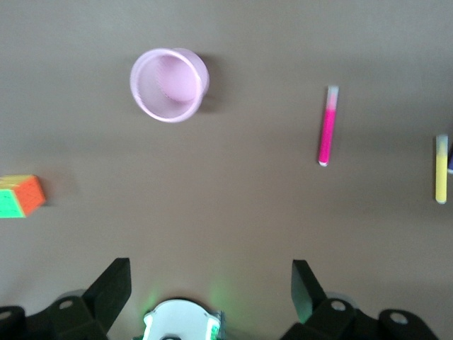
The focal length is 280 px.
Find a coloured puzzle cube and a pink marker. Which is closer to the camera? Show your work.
Coloured puzzle cube: pixel (21, 193), depth ≈ 50.0 cm
Pink marker: pixel (333, 92), depth ≈ 42.7 cm
Comparison: 42.7 < 50.0
Answer: pink marker
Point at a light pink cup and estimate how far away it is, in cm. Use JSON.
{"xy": [168, 78], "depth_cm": 42.7}
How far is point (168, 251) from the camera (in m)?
0.59
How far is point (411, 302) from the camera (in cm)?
62.1
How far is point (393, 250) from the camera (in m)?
0.56
